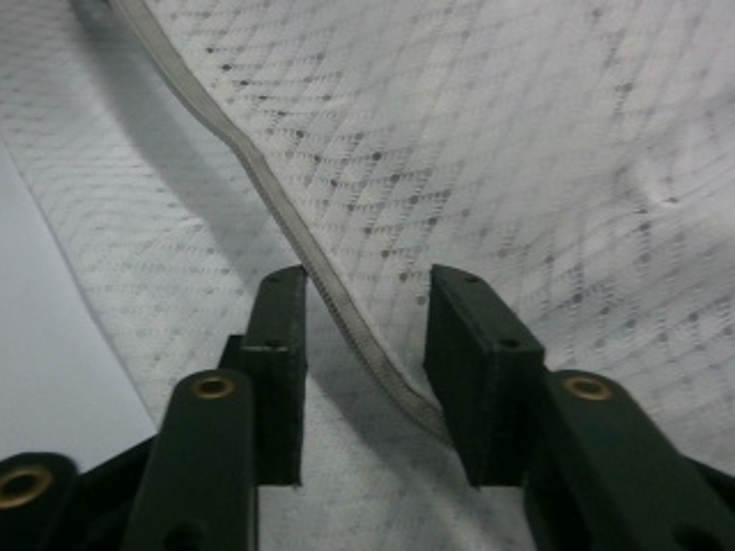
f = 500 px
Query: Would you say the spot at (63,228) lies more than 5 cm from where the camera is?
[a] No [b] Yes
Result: [b]
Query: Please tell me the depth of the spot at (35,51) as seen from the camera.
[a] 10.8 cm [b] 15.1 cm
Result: [b]
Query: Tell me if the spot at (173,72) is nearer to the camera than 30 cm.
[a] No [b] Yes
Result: [b]
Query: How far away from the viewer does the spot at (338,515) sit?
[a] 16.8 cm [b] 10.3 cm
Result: [b]
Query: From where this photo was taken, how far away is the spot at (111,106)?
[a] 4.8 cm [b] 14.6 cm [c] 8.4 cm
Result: [b]
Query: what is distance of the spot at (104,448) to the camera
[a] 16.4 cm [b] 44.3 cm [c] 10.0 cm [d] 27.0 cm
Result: [c]
